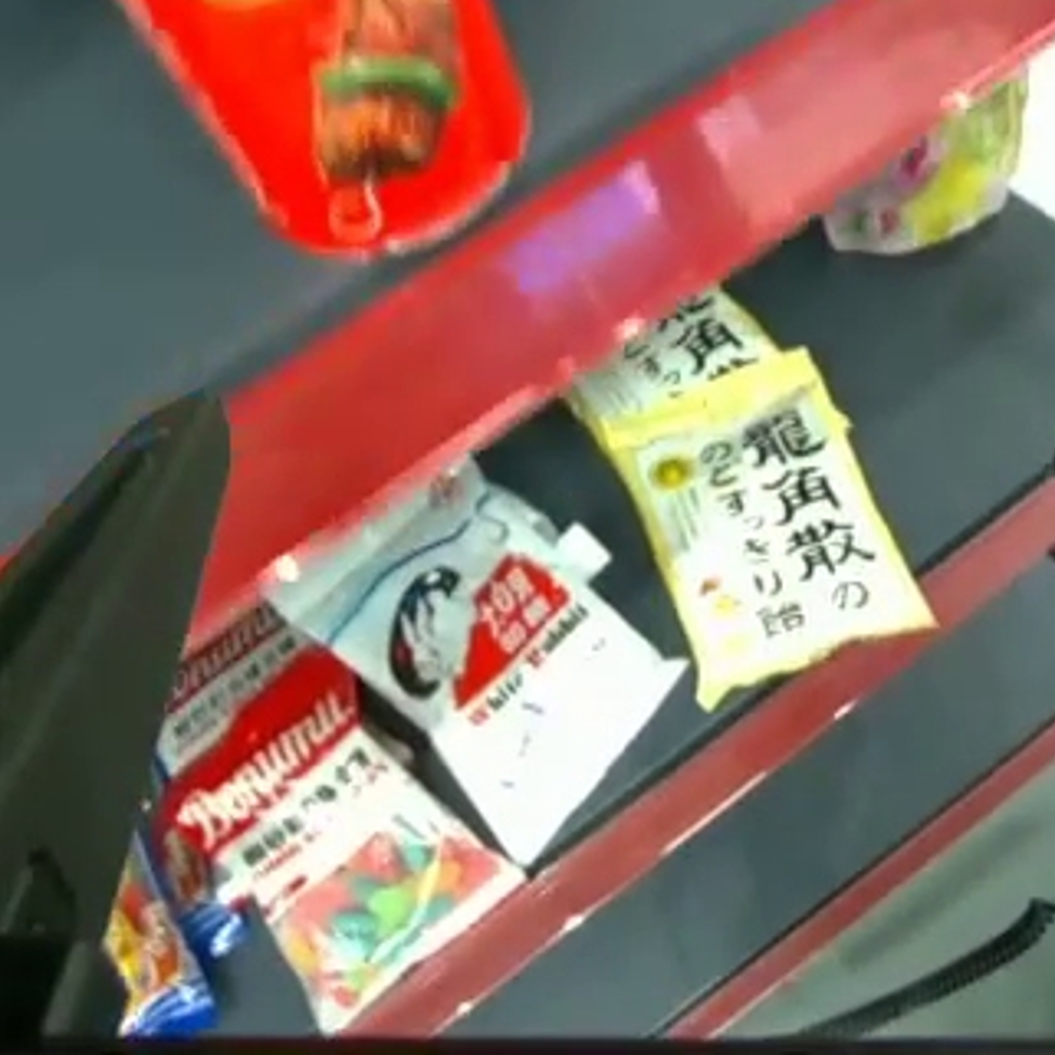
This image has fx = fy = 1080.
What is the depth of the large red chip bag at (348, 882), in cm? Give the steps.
Physical size ≈ 15.9 cm
Edge pixels: (225, 737), (416, 962)
Apparent size = √((416 − 225)² + (962 − 737)²) = 295 px
Depth = focal length × physical size / apparent size = 1080 × 15.9 / 295 = 58.2 cm
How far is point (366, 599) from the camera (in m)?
0.614
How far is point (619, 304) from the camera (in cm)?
24.6
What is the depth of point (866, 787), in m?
0.946
